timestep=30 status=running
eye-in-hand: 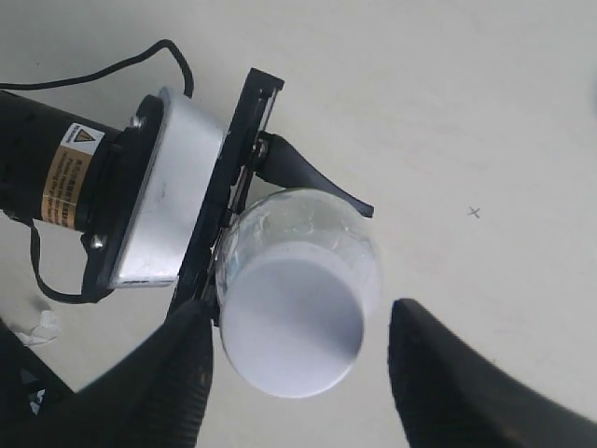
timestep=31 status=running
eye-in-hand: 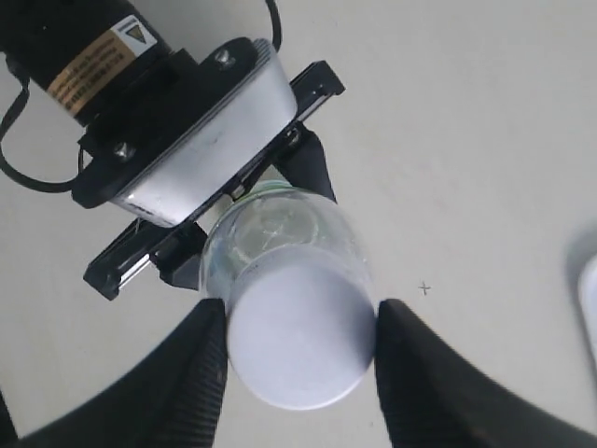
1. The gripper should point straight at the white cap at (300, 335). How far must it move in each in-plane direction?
left by 0.1 cm, up by 1.3 cm
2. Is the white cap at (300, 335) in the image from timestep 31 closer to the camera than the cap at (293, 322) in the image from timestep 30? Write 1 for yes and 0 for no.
1
